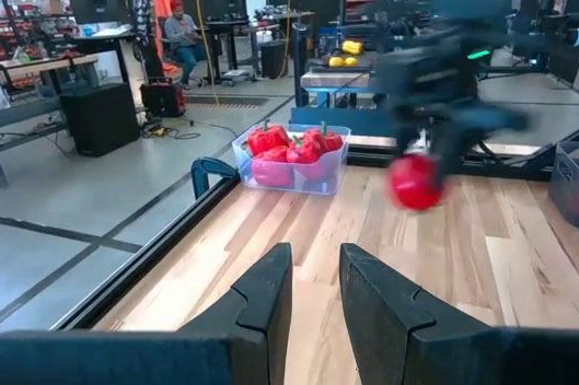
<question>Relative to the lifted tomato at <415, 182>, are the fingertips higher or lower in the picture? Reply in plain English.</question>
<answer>The fingertips are lower in the picture.</answer>
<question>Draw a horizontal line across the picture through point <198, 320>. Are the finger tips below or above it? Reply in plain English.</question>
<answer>In the picture, the finger tips are above point <198, 320>.</answer>
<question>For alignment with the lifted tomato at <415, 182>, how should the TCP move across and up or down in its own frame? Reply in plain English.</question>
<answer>The gripper should go 11.5 centimetres to the right and 4.6 centimetres down.</answer>
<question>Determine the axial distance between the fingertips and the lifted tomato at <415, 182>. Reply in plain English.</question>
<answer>23.5 centimetres more.</answer>
